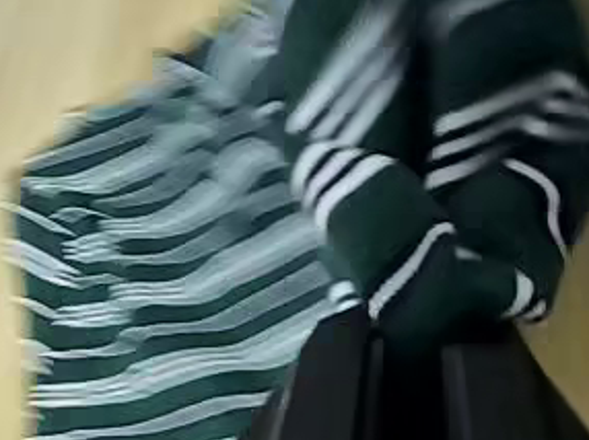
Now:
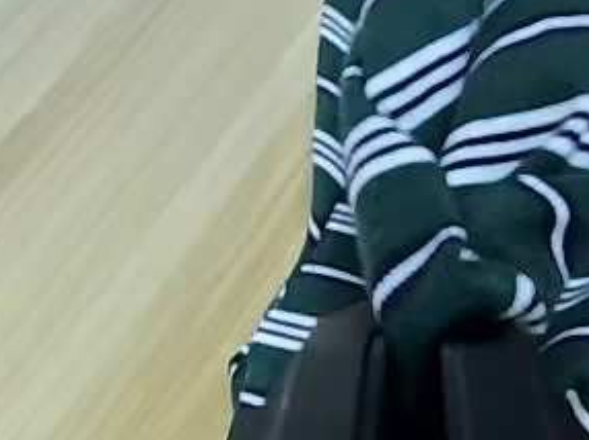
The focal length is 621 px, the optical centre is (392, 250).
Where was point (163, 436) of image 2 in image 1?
out of view
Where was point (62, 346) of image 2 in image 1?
out of view
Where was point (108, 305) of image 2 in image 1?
out of view
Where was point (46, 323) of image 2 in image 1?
out of view
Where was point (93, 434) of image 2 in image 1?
out of view
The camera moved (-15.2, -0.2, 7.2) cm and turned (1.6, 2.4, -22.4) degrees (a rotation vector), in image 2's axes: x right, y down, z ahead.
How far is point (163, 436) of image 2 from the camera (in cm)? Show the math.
Same point in image 1: out of view, so can't triangulate
Estimated depth ~ 18.5 cm
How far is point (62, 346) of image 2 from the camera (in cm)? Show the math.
Same point in image 1: out of view, so can't triangulate
Estimated depth ~ 22.0 cm
